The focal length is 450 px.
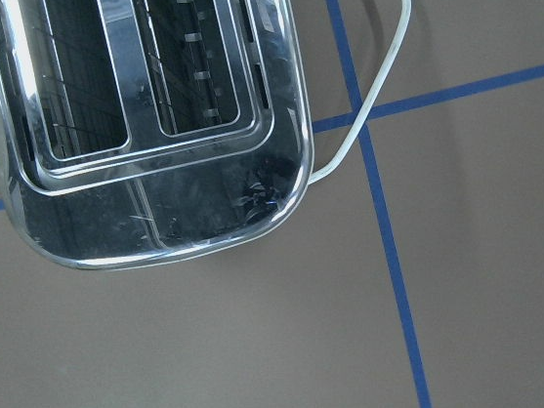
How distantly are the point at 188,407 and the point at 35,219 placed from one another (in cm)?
26.0

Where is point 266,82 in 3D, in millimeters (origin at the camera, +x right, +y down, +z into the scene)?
(-3, -56, 207)

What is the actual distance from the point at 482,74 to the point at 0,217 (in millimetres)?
436

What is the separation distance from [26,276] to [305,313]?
9.75 inches

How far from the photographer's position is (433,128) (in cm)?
38.3

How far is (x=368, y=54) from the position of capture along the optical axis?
0.383 m

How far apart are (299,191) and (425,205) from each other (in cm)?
21.1

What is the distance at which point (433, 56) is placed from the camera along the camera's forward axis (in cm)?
38.0

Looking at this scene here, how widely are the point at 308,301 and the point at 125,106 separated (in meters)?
0.247

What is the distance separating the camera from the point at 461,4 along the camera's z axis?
1.235 feet

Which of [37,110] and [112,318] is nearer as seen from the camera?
[37,110]

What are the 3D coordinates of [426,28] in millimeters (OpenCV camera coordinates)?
(130, -148, 379)

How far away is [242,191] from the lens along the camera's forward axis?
0.686 ft

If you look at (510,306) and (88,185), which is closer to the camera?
(88,185)

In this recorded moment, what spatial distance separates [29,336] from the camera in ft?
1.339

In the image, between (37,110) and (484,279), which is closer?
(37,110)

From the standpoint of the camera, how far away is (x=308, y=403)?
399 millimetres

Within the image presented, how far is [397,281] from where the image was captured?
1.280ft

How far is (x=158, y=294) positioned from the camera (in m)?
0.401

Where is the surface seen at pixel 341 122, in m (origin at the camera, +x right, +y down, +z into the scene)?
(0.059, -0.070, 0.386)
